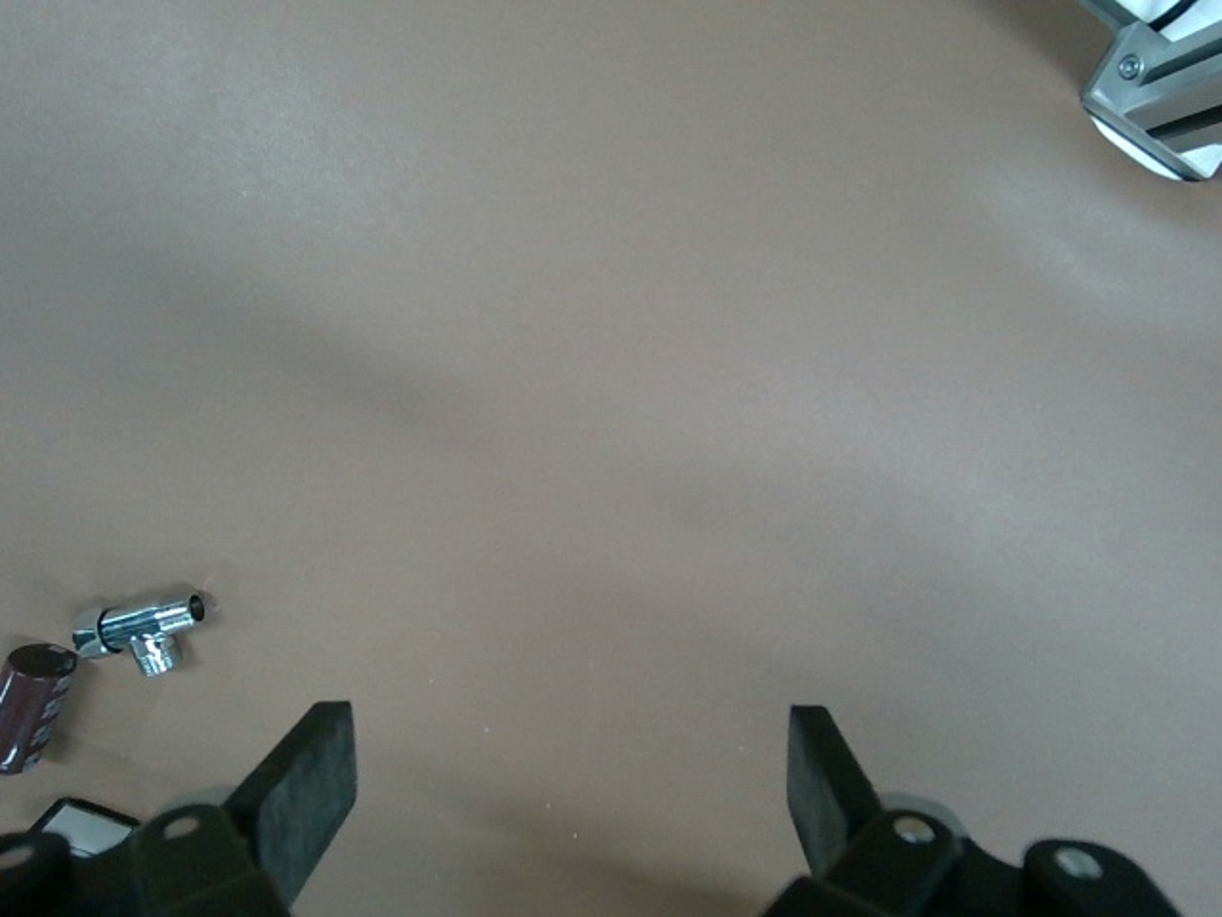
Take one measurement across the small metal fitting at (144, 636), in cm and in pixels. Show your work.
True size: about 4.0 cm
Edge pixels: (138, 602), (151, 676)
Size in pixels = sqrt((151 - 138)^2 + (676 - 602)^2) = 75 px
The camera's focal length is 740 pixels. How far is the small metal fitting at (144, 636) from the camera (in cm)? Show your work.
Depth = focal length * true size / size in pixels = 740 * 4.0 / 75 = 39.5 cm
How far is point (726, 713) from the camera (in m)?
0.426
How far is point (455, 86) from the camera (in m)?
0.354
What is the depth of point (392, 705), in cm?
41.2
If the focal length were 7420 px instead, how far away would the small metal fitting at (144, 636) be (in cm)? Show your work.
Depth = focal length * true size / size in pixels = 7420 * 4.0 / 75 = 395.7 cm
